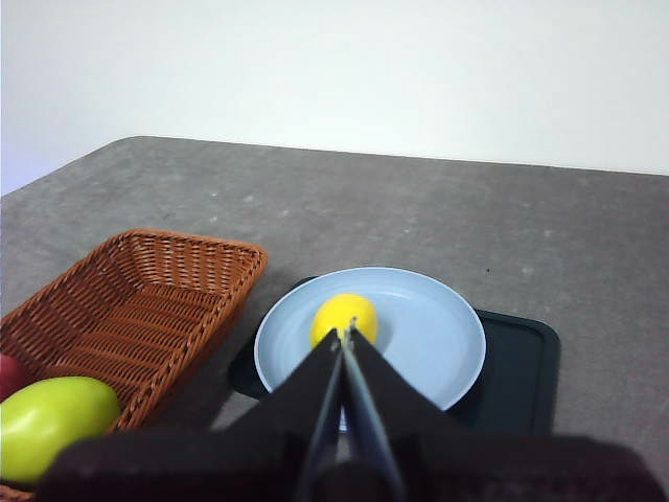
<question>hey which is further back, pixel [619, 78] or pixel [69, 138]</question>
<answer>Pixel [69, 138]</answer>
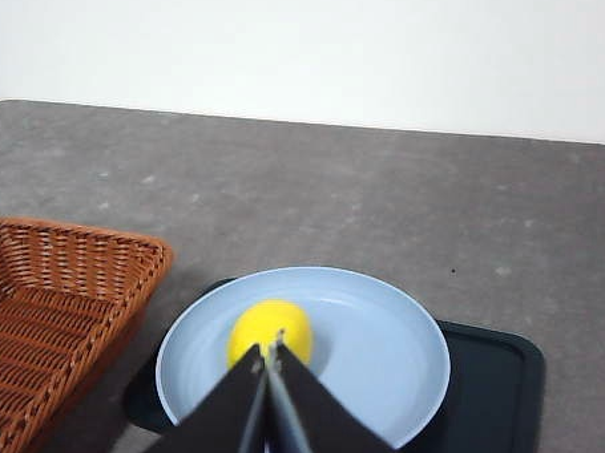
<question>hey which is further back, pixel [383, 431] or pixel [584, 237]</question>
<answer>Pixel [584, 237]</answer>
